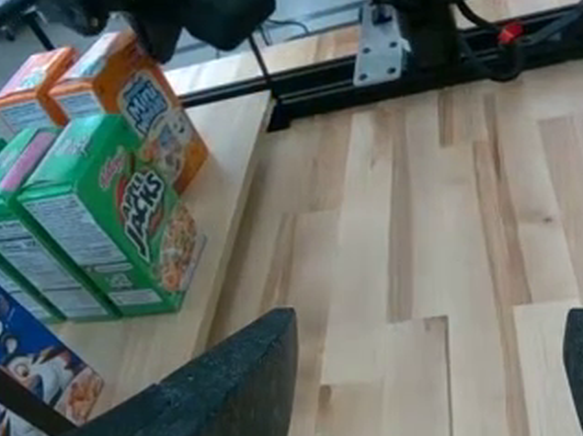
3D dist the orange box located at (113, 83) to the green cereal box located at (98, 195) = 13.6 cm
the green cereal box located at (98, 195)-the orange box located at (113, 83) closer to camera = the green cereal box
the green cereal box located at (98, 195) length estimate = 12.7 cm
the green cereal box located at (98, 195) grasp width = 7.7 cm
